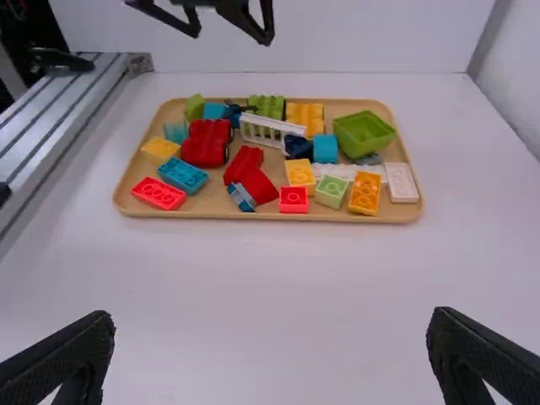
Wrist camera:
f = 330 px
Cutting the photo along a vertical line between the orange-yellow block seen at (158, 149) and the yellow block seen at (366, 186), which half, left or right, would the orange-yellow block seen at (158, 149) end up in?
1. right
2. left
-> 2. left
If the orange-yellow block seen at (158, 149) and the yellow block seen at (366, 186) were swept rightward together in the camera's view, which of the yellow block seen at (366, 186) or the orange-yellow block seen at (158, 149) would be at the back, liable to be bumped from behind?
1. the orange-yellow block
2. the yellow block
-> 1. the orange-yellow block
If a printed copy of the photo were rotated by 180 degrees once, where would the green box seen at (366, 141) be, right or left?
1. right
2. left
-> 2. left
